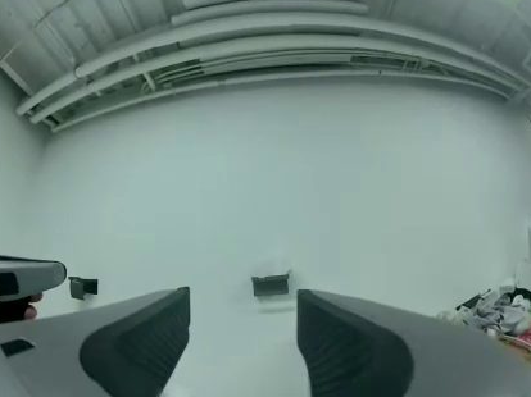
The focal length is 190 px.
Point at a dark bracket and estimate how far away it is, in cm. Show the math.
Location: (271, 283)
Edge pixels: (253, 287), (288, 284)
Span in pixels = √((288 - 253)² + (287 - 284)²) = 35 px
Real span ≈ 18.4 cm
Depth = focal length × real span / span in pixels = 190 × 18.4 / 35 = 99.9 cm
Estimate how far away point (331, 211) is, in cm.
108.1
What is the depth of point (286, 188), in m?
1.175
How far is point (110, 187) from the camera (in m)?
1.366
